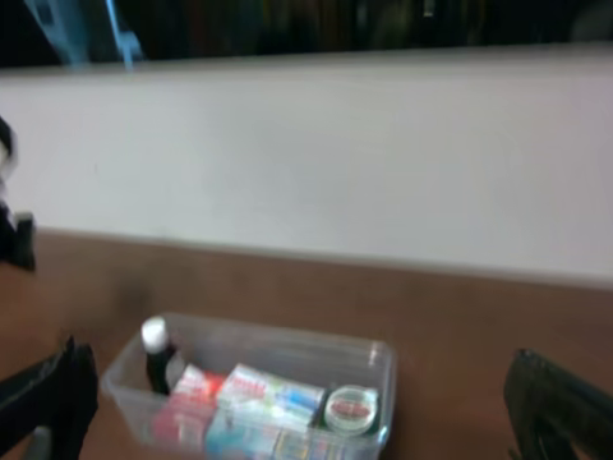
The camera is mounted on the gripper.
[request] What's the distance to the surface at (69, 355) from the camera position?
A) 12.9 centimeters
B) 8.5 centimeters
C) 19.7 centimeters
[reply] B
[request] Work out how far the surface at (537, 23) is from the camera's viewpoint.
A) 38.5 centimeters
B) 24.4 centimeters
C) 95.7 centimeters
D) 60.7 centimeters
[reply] D
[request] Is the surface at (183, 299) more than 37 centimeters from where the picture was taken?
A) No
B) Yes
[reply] B
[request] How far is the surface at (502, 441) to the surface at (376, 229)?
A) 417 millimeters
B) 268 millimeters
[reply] A
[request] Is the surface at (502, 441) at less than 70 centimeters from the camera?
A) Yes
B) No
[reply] A
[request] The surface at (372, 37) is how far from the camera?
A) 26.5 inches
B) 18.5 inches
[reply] A
